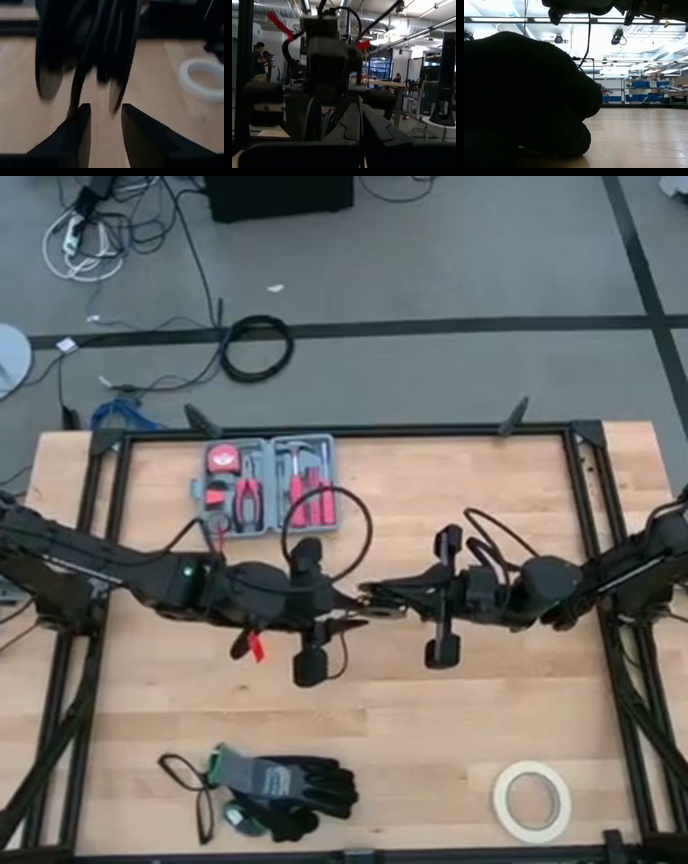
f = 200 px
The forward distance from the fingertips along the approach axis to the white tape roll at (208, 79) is 31 centimetres.
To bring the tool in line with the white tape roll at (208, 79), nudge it right.
